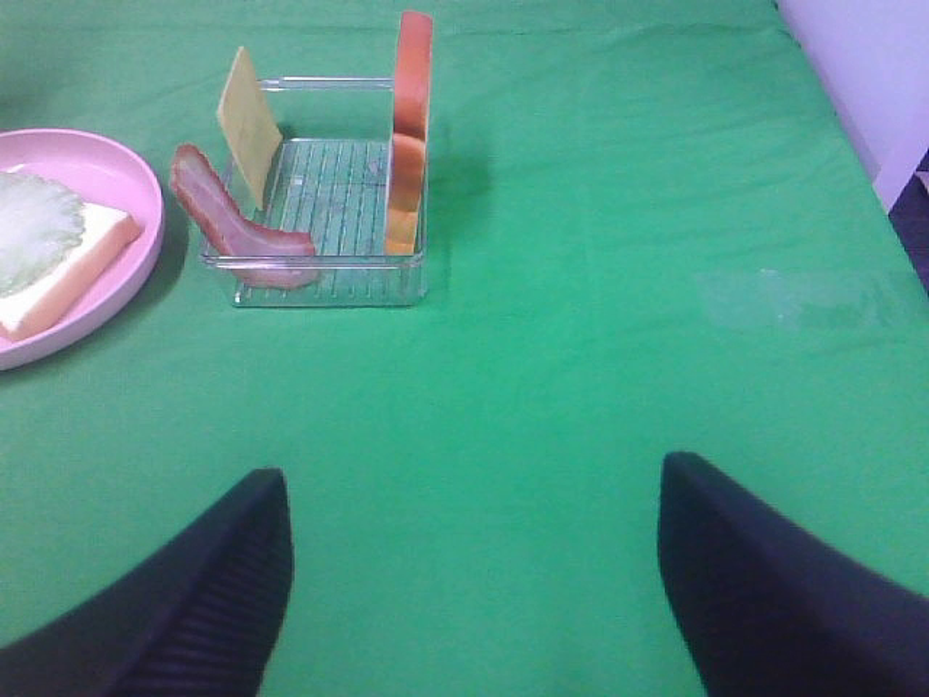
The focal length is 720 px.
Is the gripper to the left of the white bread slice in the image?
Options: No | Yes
No
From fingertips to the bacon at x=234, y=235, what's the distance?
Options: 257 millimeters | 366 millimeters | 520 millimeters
366 millimeters
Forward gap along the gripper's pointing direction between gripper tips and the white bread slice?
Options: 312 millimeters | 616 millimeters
312 millimeters
